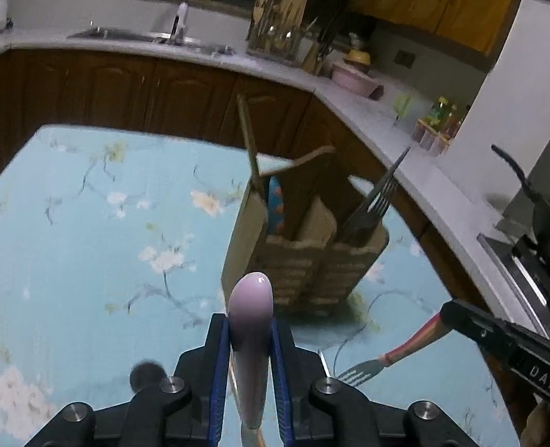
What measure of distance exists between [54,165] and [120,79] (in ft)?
3.082

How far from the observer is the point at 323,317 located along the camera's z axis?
1.281 ft

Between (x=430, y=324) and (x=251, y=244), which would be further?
(x=251, y=244)

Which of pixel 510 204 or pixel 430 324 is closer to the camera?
pixel 430 324

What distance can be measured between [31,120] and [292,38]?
4.590 feet

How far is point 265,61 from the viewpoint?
5.044 feet

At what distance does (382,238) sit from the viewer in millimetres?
334

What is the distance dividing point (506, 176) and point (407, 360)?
762mm

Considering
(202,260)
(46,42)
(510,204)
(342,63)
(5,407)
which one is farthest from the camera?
(342,63)

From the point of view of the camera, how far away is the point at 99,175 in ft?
1.467

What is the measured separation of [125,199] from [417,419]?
450 millimetres

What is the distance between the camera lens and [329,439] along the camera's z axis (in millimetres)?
64

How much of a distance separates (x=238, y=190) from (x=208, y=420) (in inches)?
19.34

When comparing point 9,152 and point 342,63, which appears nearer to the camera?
point 9,152

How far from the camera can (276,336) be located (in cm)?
10.6

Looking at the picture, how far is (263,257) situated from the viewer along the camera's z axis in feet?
0.971

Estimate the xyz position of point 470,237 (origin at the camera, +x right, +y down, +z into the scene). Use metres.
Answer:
(0.468, 0.026, 0.663)

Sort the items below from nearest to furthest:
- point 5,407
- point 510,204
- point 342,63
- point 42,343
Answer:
point 5,407 → point 42,343 → point 510,204 → point 342,63

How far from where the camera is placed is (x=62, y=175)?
417mm

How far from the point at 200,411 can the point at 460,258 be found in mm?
682

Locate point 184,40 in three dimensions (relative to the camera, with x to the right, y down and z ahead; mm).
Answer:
(-456, -981, 1462)

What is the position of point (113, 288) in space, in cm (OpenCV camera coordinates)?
(-17.4, 6.9, 31.1)

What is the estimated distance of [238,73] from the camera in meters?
1.278
